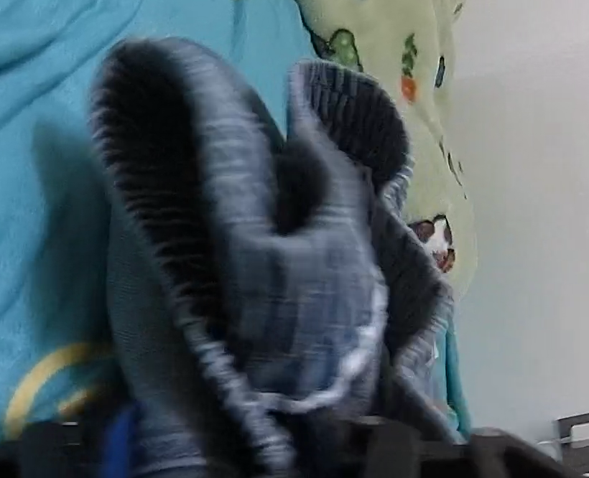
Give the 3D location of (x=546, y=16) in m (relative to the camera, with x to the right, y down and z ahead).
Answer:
(0.647, -0.556, 1.157)

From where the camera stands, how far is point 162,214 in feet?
0.409

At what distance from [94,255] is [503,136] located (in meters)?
1.143

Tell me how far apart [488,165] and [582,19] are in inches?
20.13

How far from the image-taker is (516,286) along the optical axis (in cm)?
92.2

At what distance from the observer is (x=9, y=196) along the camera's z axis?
0.490 feet

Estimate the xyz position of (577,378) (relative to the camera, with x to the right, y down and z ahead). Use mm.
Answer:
(468, 215, 763)

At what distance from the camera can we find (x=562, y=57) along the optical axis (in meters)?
1.201

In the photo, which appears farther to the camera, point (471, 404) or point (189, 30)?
point (471, 404)

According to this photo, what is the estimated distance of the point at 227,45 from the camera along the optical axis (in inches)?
12.84

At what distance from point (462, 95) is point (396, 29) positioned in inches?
31.05

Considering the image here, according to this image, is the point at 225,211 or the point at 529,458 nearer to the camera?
the point at 529,458

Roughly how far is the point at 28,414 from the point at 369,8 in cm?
53.3

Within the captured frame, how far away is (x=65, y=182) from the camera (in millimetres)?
174

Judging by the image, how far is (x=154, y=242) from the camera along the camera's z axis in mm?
122

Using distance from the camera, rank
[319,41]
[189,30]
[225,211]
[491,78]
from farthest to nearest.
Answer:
[491,78] → [319,41] → [189,30] → [225,211]

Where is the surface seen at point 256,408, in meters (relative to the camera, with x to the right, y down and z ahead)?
(-0.008, 0.036, 0.110)

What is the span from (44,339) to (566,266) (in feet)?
3.096

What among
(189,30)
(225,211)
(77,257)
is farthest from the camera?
(189,30)

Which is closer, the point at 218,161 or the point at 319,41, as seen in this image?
the point at 218,161

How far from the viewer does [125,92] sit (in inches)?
5.10

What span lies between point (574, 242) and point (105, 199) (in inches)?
36.86

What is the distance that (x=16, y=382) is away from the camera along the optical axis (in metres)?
0.130
